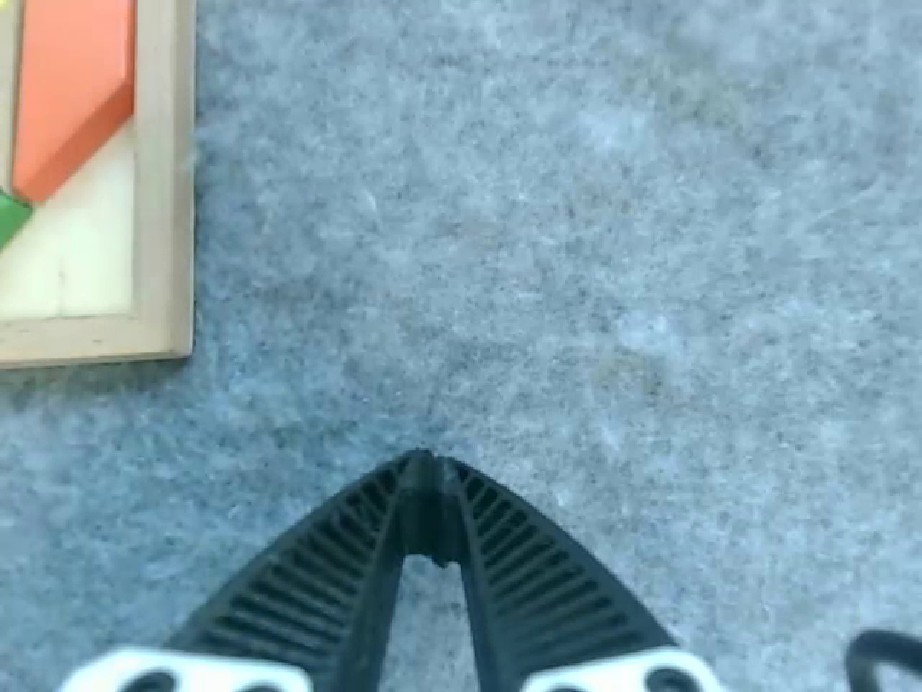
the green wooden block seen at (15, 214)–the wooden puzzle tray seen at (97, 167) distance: 2 cm.
